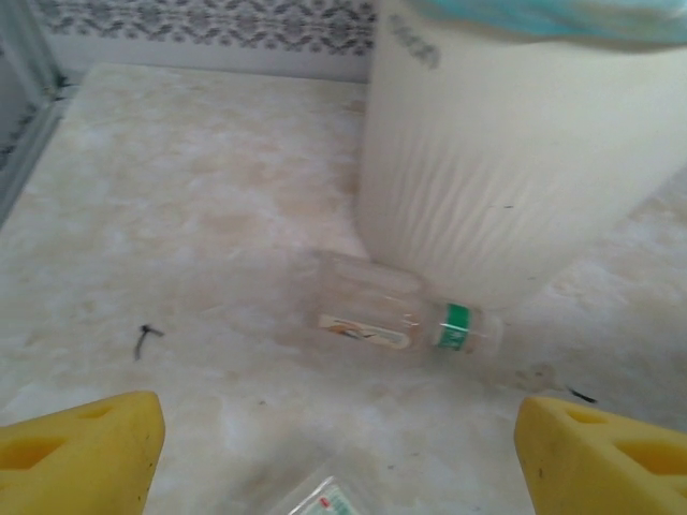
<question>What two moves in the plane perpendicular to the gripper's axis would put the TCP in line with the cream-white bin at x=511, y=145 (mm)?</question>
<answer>Shift 97 mm right and 27 mm up.</answer>
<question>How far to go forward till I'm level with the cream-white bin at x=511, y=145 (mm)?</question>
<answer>173 mm forward.</answer>
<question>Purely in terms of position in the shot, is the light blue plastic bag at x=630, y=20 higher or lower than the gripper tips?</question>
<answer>The light blue plastic bag at x=630, y=20 is higher in the shot.</answer>
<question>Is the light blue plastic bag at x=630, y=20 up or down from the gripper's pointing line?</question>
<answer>Move the gripper up.</answer>
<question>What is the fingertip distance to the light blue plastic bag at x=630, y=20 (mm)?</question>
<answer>Distance is 184 mm.</answer>
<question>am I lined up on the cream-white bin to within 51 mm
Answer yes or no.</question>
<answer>no</answer>
